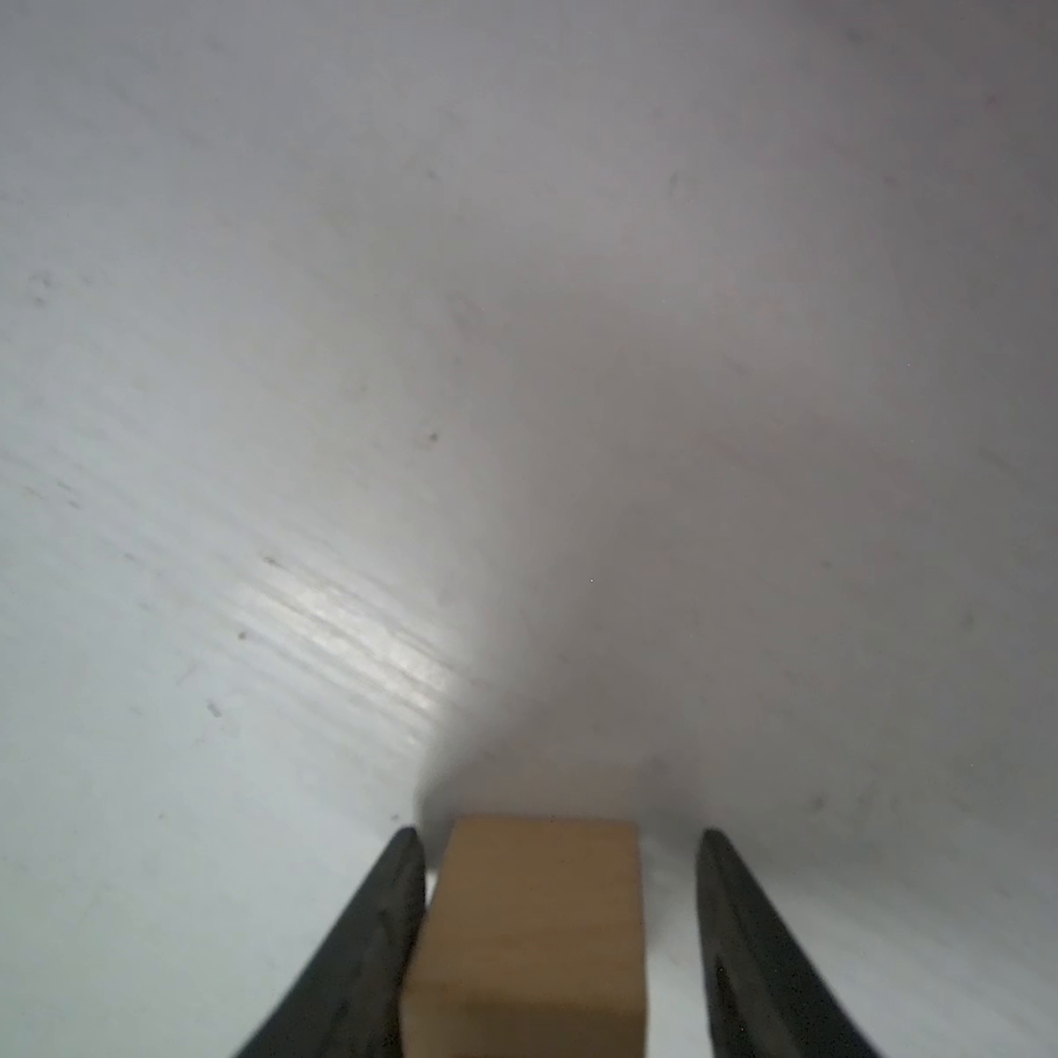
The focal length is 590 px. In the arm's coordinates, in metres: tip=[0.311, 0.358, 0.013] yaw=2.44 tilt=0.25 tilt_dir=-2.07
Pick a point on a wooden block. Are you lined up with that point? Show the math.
Wooden block: at (535, 937)
Where the gripper would land: (566, 865)
Error right in the image ≈ -0.003 m
Error up in the image ≈ 0.004 m
Image right, in the arm's axes = (cos(yaw), sin(yaw)) = (cos(2.44), sin(2.44)) = (-0.764, 0.645)
Image up, in the arm's axes = (-sin(yaw), cos(yaw)) = (-0.645, -0.764)
Move = error right * image right + error up * image up = -0.003 * (-0.764, 0.645) + 0.004 * (-0.645, -0.764) = (0.000, -0.005) m
New position = tip + move = (0.311, 0.358) + (0.000, -0.005) = (0.311, 0.353) m
Distance to move = sqrt(0.000^2 + (-0.005)^2) = 0.005 m
Lined up (within 0.02 m)? 0.005 < 0.02, so yes
